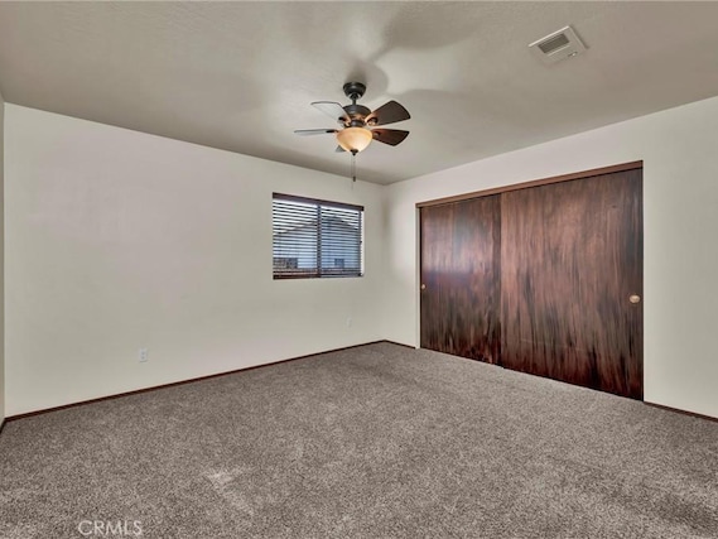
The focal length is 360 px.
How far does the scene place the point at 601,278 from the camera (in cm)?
341

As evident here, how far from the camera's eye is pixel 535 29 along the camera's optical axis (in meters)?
1.97

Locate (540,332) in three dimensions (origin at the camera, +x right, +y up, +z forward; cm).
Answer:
(189, -66, 383)

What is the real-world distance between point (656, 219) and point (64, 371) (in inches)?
199

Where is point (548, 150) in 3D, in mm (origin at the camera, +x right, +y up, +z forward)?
(1919, 1212, 3739)

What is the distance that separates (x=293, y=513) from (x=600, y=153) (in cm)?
377

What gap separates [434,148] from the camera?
3.82m

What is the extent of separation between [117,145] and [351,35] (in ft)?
7.89

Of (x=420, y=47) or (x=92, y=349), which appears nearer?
(x=420, y=47)

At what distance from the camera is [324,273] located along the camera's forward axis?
479 cm

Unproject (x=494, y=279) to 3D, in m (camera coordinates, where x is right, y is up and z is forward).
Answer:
(1.57, -0.12, 4.25)

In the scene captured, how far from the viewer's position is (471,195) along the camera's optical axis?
4.41m

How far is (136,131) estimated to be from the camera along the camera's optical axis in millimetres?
3189

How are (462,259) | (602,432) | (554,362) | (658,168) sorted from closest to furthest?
(602,432)
(658,168)
(554,362)
(462,259)

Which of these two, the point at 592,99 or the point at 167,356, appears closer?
the point at 592,99

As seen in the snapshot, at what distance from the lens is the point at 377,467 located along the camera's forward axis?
2049 millimetres

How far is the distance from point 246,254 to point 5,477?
2.56 metres

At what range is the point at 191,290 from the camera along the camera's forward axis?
353 centimetres

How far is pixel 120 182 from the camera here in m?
3.09

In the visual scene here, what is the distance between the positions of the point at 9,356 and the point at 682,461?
15.1 feet

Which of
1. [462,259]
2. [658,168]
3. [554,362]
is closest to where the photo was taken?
[658,168]

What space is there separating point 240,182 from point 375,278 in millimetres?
2442

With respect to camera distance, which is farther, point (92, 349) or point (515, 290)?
point (515, 290)
